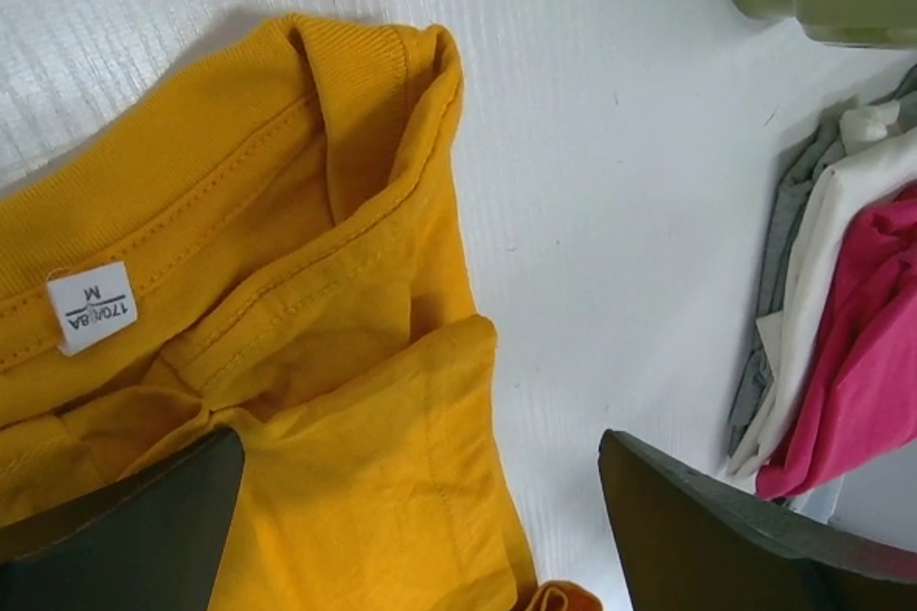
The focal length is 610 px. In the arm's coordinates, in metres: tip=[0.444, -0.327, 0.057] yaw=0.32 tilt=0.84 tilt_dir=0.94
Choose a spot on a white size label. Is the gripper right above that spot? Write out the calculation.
White size label: pixel (92, 306)
Spot straight below the gripper: (368, 415)
Gap right in the picture ≈ -0.058 m
Gap up in the picture ≈ 0.041 m
Picture right, in the arm's axes = (cos(yaw), sin(yaw)) = (cos(0.32), sin(0.32)) = (0.949, 0.315)
Picture up, in the arm's axes = (-sin(yaw), cos(yaw)) = (-0.315, 0.949)
Move = gap right * picture right + gap up * picture up = -0.058 * (0.949, 0.315) + 0.041 * (-0.315, 0.949) = (-0.068, 0.021) m
Target = tip + move = (0.444, -0.327) + (-0.068, 0.021) = (0.376, -0.306) m
Distance to move = sqrt((-0.068)^2 + 0.021^2) = 0.071 m
Lined up (within 0.02 m)? 0.071 >= 0.02, so no
